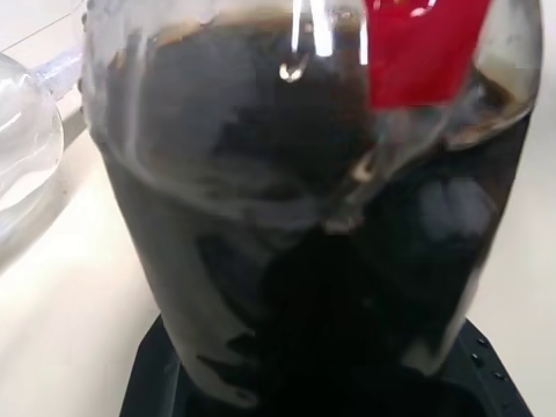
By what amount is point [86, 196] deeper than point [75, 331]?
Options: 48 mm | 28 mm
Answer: 48 mm
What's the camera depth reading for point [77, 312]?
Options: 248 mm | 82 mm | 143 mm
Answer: 143 mm
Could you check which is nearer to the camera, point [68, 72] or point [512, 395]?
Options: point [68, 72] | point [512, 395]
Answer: point [512, 395]
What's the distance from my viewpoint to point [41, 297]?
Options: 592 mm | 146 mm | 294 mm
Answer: 146 mm
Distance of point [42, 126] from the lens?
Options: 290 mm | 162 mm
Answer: 162 mm
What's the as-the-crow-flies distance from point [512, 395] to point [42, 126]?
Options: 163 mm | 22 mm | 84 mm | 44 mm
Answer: 163 mm
